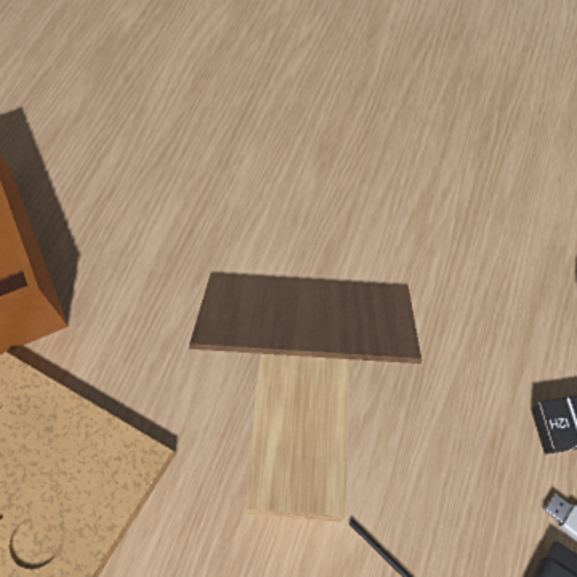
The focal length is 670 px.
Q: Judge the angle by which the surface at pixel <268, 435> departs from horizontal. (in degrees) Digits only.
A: 0
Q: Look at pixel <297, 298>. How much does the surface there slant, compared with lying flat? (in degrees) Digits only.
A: 33
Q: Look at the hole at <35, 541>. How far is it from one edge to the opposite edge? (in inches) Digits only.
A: 1.1
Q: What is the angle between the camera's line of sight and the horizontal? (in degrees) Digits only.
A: 65
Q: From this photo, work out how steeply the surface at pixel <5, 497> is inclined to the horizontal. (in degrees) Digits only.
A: 0
